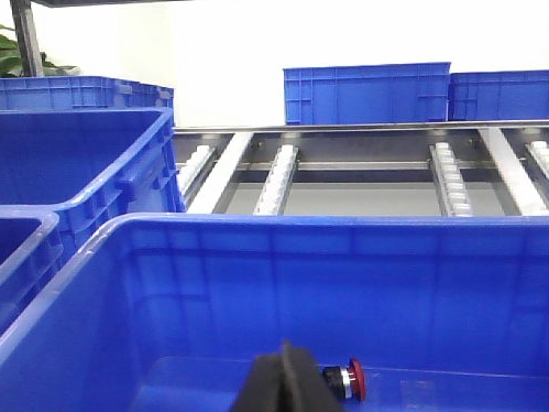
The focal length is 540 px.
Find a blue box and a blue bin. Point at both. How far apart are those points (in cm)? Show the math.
Blue box: pixel (396, 91), depth ≈ 144.7 cm
Blue bin: pixel (484, 327), depth ≈ 48.1 cm
Offset across the image ≈ 49.9 cm
Depth offset = 144.7 - 48.1 = 96.6 cm
Total distance = √(offset across the image² + depth offset²) = √(49.9² + 96.6²) = 108.7 cm
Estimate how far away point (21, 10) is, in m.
2.029
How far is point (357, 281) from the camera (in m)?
0.474
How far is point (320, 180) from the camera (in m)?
1.141
